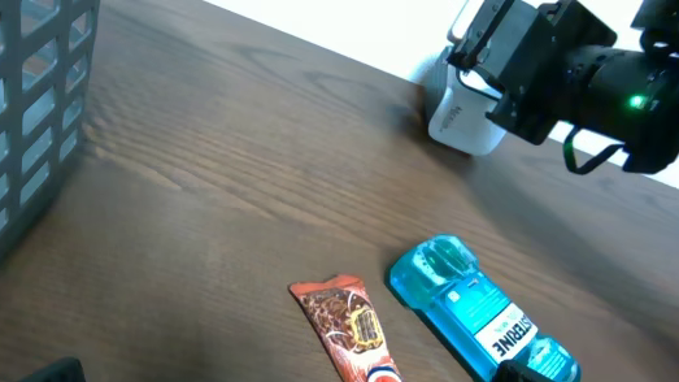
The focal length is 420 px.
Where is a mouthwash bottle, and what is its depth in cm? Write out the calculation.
Pixel: (465, 307)
Edge pixels: (455, 355), (510, 302)
Apparent size = sqrt((510 - 455)**2 + (355 - 302)**2) = 76 px
Actual size ~ 5.4 cm
Depth = focal length * actual size / apparent size = 420 * 5.4 / 76 = 29.8 cm
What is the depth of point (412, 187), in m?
0.416
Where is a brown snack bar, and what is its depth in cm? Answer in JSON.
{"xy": [335, 303], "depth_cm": 26.7}
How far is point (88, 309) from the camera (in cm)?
22.9
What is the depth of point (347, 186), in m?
0.381
